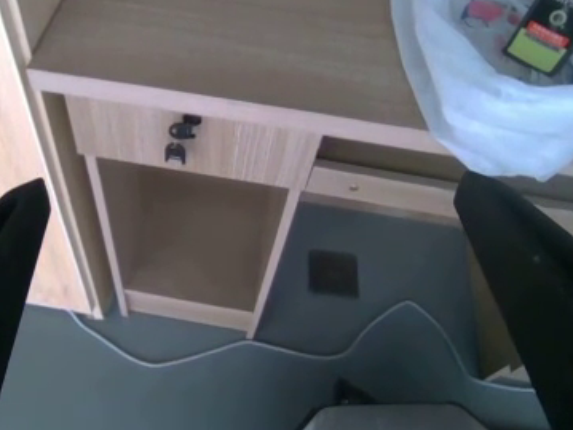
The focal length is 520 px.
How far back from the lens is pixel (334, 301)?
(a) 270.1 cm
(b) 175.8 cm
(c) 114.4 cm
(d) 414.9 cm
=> c
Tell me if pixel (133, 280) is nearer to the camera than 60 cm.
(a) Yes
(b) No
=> b
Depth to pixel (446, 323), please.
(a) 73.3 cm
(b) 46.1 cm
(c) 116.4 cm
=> c
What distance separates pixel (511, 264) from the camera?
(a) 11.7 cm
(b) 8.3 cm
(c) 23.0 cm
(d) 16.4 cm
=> a
